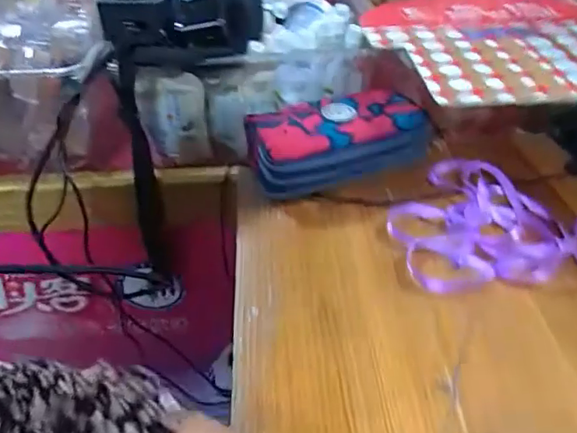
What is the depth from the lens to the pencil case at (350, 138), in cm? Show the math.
Edge pixels: (249, 163), (430, 120)
Physical size across the line of sight ~ 18.7 cm
Apparent size = sqrt((430 - 249)**2 + (163 - 120)**2) = 186 px
Focal length ~ 530 px
Distance from the camera = focal length * physical size / apparent size = 530 * 18.7 / 186 = 53.3 cm
